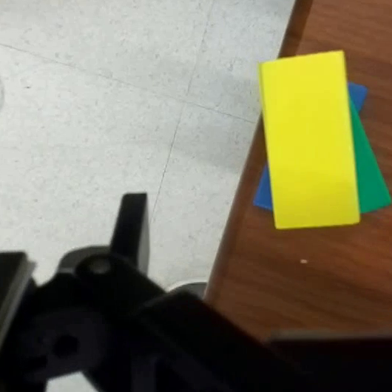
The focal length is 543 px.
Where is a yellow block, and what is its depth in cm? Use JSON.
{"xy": [311, 140], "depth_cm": 18.5}
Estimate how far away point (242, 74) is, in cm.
100.1
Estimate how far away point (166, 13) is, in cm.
101.6
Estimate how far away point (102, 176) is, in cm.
108.4
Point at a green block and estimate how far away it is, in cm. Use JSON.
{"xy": [370, 175], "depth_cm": 19.6}
